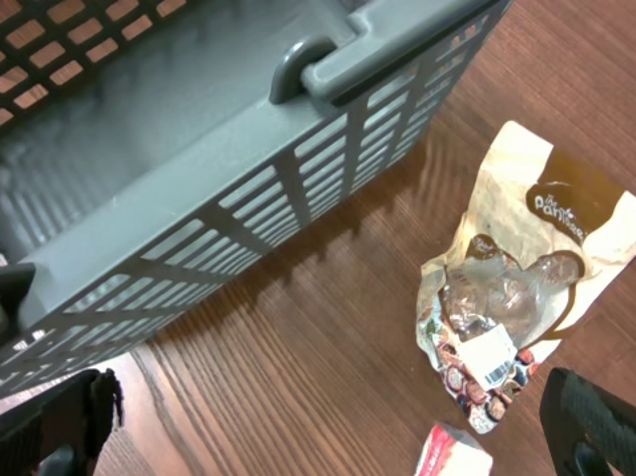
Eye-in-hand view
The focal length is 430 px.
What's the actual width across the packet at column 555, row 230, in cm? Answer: I'd say 12.2 cm.
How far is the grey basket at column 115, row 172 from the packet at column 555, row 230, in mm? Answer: They're about 369 mm apart.
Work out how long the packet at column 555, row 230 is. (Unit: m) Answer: 0.200 m.
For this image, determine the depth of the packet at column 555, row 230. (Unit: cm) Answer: About 33.4 cm from the camera.
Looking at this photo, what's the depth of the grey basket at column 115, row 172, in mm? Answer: Somewhere near 376 mm.
